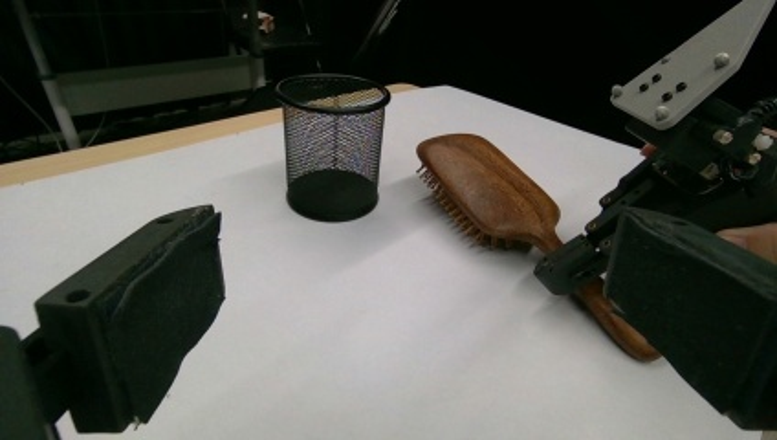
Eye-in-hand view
Please, the length of the cup near 332,145? A rough figure will do.
Roughly 13cm at its longest.

Tell me if the cup near 332,145 is wider than 4cm.
yes

If I'm looking through this camera, how far away is the brush near 486,187? A rough figure will do.
32cm.

